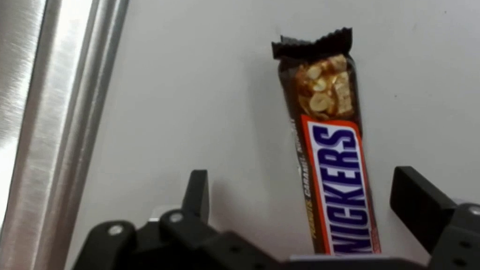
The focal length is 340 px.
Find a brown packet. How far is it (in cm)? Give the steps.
Pixel: (317, 66)
Edge pixels: (296, 149), (361, 140)
Apparent size = √((361 − 296)² + (149 − 140)²) = 66 px
Physical size ≈ 2.8 cm
Depth = focal length × physical size ÷ apparent size = 340 × 2.8 ÷ 66 = 14.4 cm
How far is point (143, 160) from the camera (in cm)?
17.2
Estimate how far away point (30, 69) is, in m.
0.17
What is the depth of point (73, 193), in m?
0.17
